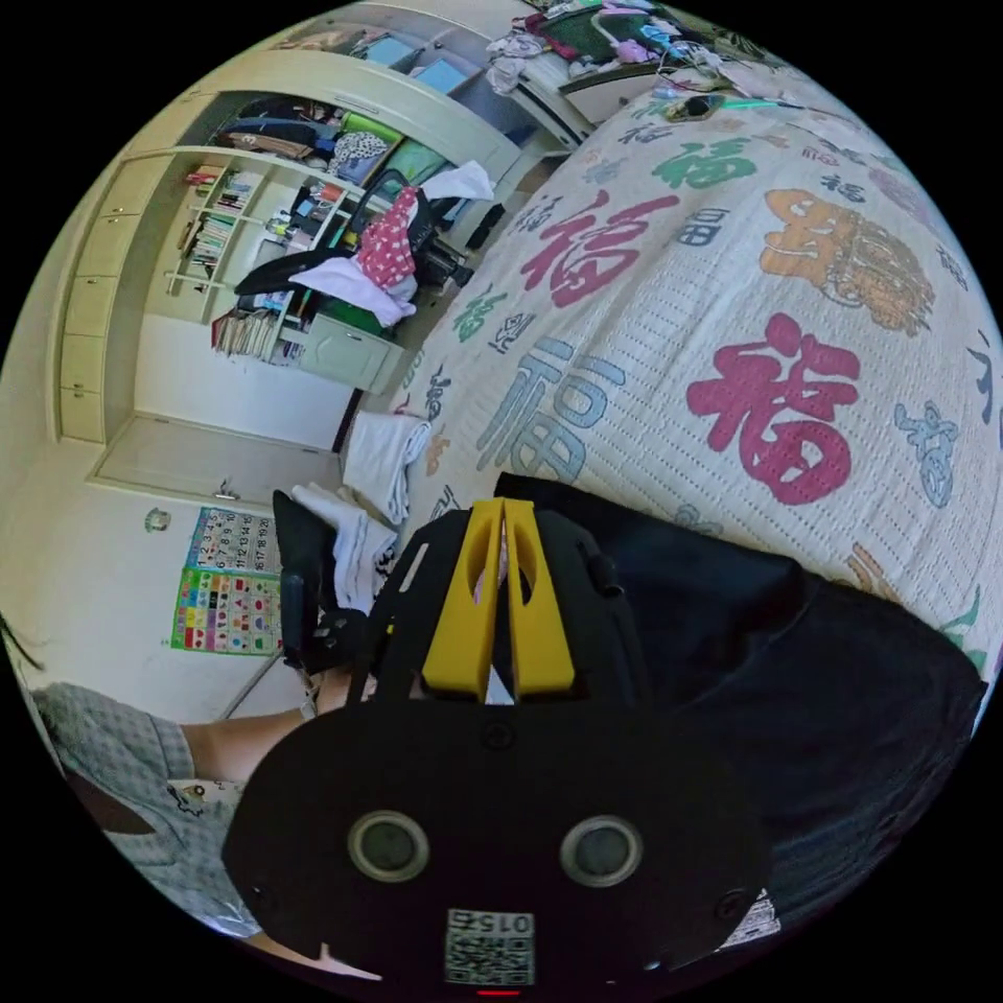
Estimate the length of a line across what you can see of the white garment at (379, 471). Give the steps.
Real span ≈ 15.5 cm
Endpoints: (370, 504), (396, 414)
Span in pixels = √((396 - 370)² + (504 - 414)²) = 94 px
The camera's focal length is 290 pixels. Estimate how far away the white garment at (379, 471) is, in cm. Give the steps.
Depth = focal length · real span / span in pixels = 290 · 15.5 / 94 = 47.8 cm
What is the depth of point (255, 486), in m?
1.619
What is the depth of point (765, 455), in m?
0.140
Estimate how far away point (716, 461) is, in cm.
16.3
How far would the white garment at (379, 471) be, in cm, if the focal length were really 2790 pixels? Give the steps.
Depth = focal length · real span / span in pixels = 2790 · 15.5 / 94 = 460.1 cm
